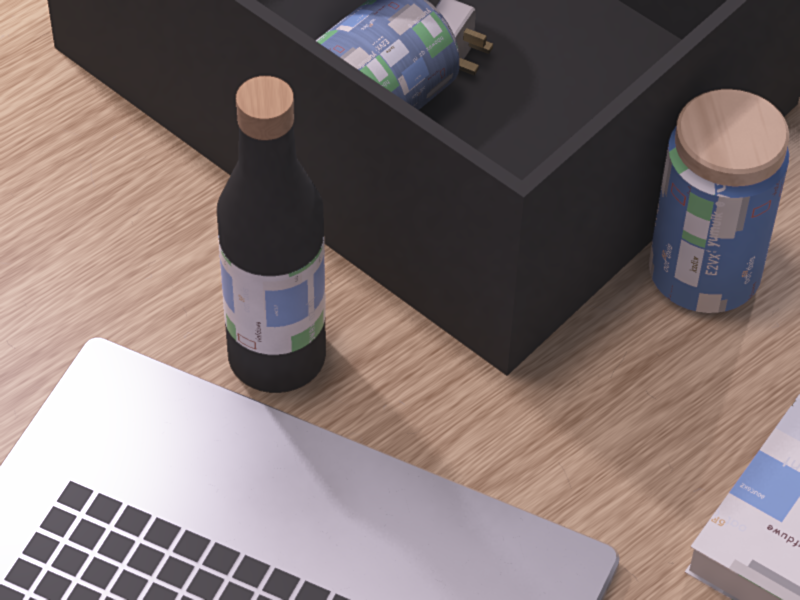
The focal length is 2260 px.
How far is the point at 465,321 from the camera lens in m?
1.364

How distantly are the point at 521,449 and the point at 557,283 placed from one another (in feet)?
0.332

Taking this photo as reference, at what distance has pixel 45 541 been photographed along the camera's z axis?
4.200ft

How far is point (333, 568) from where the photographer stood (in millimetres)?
1274

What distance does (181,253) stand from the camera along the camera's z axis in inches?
56.00

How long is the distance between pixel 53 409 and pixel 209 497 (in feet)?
0.369

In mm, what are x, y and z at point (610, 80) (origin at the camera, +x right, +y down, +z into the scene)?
(141, -147, 1513)

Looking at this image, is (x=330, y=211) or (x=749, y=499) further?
(x=330, y=211)

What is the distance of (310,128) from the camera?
53.18 inches

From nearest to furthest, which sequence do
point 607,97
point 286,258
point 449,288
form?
point 286,258 → point 449,288 → point 607,97

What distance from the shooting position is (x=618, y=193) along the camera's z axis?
4.402 ft

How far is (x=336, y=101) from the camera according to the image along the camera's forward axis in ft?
4.299

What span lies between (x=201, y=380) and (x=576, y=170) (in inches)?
10.27

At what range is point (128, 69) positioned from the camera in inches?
57.85

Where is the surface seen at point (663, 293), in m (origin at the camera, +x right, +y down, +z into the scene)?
(0.163, -0.004, 1.400)

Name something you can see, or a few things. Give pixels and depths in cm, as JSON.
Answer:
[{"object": "bottle", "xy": [271, 248], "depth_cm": 124.8}]

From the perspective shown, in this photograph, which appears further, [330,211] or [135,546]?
[330,211]

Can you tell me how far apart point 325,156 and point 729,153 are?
0.792ft
